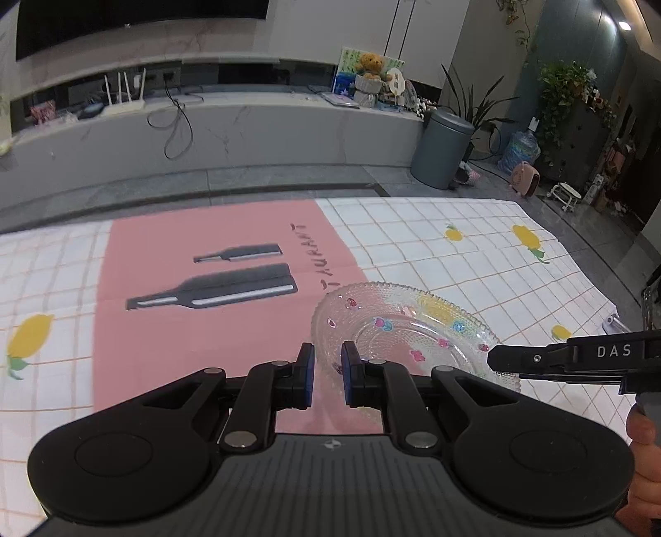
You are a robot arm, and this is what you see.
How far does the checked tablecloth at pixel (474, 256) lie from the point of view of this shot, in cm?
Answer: That's 43.7 centimeters.
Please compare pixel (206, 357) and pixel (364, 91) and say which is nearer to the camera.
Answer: It looks like pixel (206, 357) is nearer.
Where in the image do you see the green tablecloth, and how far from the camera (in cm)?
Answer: No green tablecloth in view, so I can't say.
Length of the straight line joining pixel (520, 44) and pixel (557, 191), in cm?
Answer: Roughly 130.5 centimeters.
